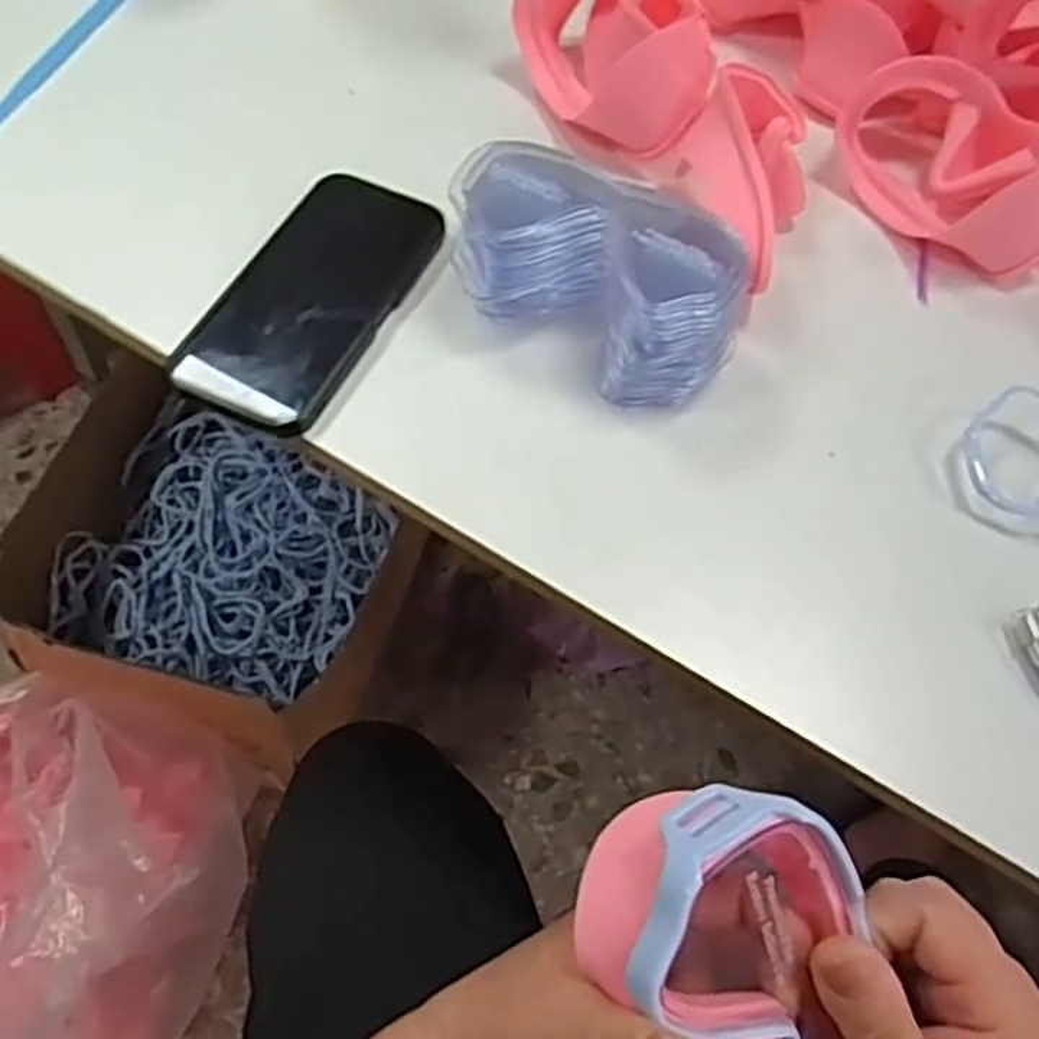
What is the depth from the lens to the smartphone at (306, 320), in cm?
49.9
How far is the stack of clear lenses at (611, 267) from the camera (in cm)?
47.8
